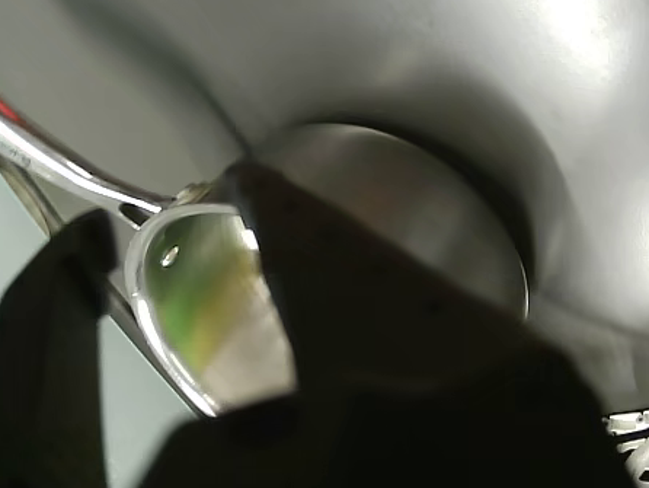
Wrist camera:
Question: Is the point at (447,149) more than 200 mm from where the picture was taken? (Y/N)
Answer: Y

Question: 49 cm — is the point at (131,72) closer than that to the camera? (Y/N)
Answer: Y

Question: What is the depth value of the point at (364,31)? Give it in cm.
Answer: 28.7 cm

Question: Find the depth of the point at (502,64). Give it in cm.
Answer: 26.2 cm

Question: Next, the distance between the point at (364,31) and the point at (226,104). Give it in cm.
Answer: 10.8 cm

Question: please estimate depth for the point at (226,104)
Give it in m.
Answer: 0.360 m

